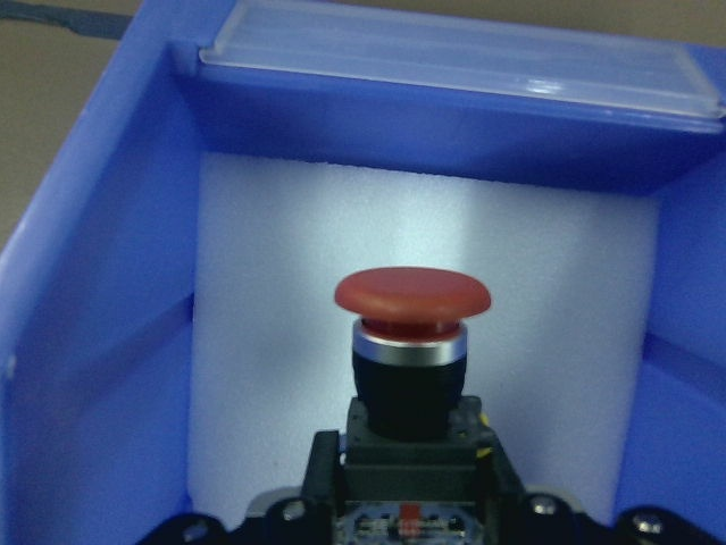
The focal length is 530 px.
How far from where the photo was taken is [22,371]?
0.321 feet

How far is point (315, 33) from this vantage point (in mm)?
168

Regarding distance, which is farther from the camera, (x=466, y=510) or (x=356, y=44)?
(x=356, y=44)

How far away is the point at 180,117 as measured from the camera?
0.545 feet

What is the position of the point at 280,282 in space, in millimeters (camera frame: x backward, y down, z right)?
(-204, 4, -32)

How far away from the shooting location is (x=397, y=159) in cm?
19.2

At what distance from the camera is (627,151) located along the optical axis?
17.6 cm

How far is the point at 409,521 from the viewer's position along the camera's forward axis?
136 millimetres

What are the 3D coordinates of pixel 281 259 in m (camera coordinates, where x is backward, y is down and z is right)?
(-0.203, -0.005, -0.031)

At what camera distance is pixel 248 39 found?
160 mm

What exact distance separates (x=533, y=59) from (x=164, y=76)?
114 mm

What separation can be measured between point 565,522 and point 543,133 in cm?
11.6

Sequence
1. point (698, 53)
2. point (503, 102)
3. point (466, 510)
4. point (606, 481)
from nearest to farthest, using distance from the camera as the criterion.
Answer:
point (466, 510) < point (503, 102) < point (698, 53) < point (606, 481)

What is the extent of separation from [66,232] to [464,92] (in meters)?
0.113

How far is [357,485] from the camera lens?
0.135m

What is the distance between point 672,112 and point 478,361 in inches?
4.31

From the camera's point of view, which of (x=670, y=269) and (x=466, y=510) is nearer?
(x=466, y=510)

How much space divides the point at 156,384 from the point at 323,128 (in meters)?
0.100

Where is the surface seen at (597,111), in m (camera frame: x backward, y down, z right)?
(-0.161, -0.049, 0.071)

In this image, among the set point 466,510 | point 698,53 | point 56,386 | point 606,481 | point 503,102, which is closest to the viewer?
point 56,386

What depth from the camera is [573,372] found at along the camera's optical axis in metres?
0.212

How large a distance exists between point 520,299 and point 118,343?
14.4 cm

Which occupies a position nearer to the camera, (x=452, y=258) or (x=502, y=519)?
(x=502, y=519)
